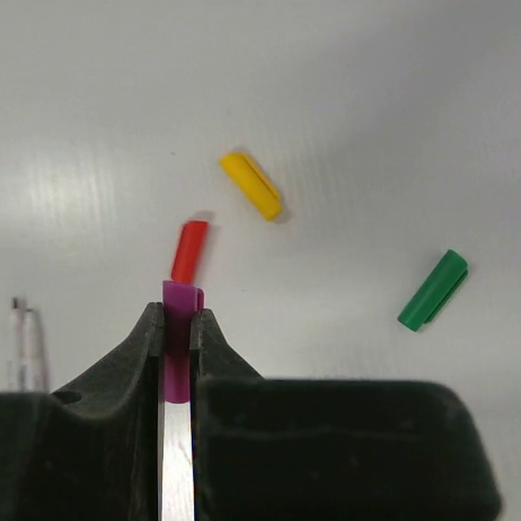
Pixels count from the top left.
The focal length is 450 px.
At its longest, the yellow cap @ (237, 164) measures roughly 4.1 cm.
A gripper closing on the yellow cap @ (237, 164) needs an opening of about 1.5 cm.
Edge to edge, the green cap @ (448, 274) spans 1.3 cm.
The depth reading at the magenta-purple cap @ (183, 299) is 14.2 cm.
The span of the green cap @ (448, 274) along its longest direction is 4.0 cm.
